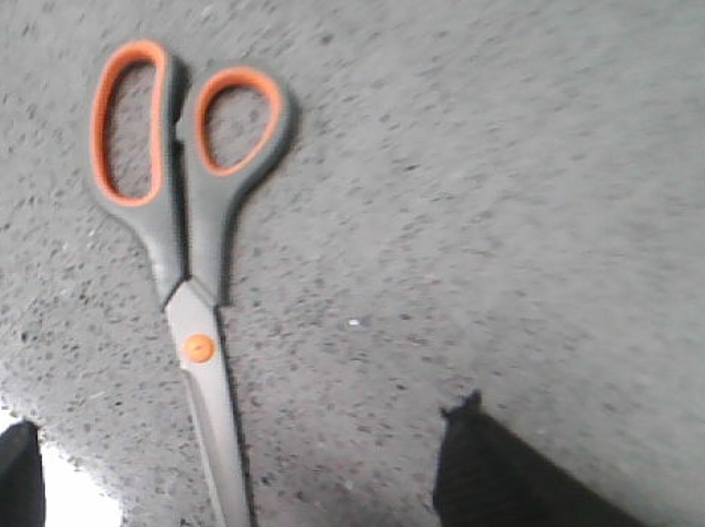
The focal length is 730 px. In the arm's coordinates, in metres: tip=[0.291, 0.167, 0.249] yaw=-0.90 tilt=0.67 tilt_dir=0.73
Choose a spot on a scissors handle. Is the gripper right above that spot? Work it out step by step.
Scissors handle: at (217, 191)
Spot straight below the gripper: (268, 489)
Offset right in the picture: about -0.014 m
Offset up in the picture: about 0.101 m
Picture right, in the arm's axes = (cos(yaw), sin(yaw)) = (cos(-0.90), sin(-0.90)) = (0.622, -0.783)
Picture up, in the arm's axes = (-sin(yaw), cos(yaw)) = (0.783, 0.622)
Move = offset right * picture right + offset up * picture up = -0.014 * (0.622, -0.783) + 0.101 * (0.783, 0.622) = (0.070, 0.074) m
Goal = tip + move = (0.291, 0.167) + (0.070, 0.074) = (0.361, 0.241) m
Length of the move = sqrt(0.070^2 + 0.074^2) = 0.102 m
Lined up (within 0.02 m)? 0.102 >= 0.02, so no
